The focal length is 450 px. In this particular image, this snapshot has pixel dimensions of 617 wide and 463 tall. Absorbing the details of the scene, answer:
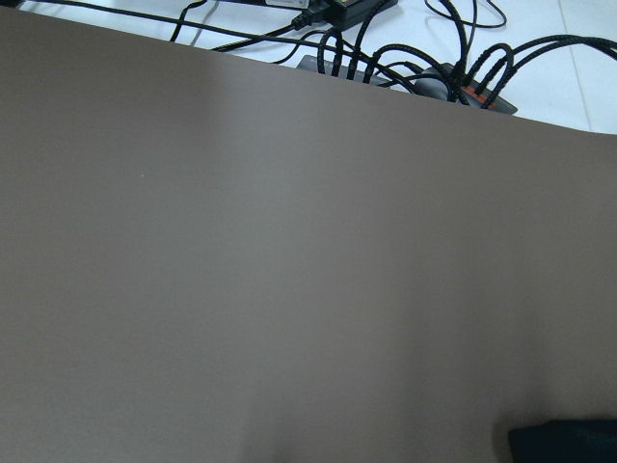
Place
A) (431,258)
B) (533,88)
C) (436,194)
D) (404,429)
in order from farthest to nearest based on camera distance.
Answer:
(533,88) → (436,194) → (431,258) → (404,429)

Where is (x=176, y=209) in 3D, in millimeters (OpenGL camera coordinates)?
(-86, 16, -292)

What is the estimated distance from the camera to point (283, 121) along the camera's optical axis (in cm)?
34.0

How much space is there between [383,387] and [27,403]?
18.6 centimetres

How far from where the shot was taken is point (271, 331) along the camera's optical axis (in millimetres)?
261

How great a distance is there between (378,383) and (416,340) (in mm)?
36

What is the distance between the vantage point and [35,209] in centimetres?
27.8

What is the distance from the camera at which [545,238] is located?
0.317 meters

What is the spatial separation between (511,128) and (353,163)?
0.464 ft

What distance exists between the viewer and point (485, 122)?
14.37 inches

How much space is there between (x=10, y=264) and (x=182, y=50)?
20.8 cm

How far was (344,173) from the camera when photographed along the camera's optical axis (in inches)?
12.74

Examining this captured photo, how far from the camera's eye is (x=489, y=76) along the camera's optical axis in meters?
0.444

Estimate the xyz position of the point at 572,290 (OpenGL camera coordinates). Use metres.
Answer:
(0.176, -0.038, -0.299)

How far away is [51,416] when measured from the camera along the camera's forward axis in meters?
0.225

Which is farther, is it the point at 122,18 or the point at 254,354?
the point at 122,18

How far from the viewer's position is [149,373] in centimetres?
24.1

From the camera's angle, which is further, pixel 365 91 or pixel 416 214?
pixel 365 91

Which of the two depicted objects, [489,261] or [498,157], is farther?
[498,157]

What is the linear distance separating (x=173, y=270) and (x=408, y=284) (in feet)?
0.482

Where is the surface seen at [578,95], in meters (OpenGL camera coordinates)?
(0.318, 0.164, -0.527)

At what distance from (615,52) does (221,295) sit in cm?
40.1

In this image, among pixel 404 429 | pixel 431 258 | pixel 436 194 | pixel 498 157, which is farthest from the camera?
pixel 498 157
